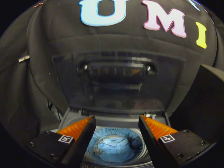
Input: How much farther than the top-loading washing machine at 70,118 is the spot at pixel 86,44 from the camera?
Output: 206 mm
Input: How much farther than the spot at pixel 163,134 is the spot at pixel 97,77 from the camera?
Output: 150 mm
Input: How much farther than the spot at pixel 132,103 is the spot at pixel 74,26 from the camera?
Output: 141 mm
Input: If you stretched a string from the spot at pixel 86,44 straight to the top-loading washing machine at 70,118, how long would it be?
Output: 463 mm
